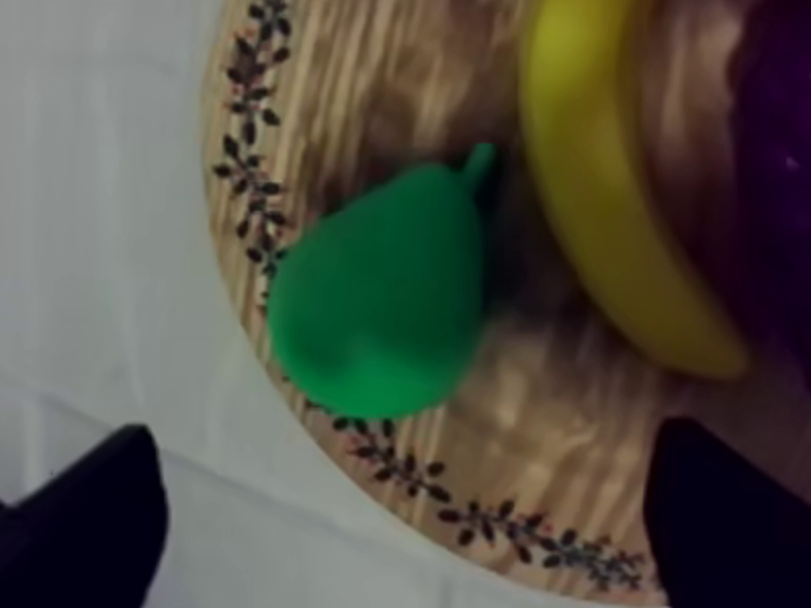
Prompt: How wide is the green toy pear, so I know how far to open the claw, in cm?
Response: The width of the green toy pear is 6.2 centimetres.

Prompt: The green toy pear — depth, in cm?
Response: Along the camera's viewing axis, the green toy pear is 22.3 centimetres out.

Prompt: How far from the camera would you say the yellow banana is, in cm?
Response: The yellow banana sits 21.3 centimetres from the camera.

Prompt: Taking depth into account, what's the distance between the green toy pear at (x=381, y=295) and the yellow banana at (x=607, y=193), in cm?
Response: Taking depth into account, the green toy pear and the yellow banana are 6.8 centimetres apart.

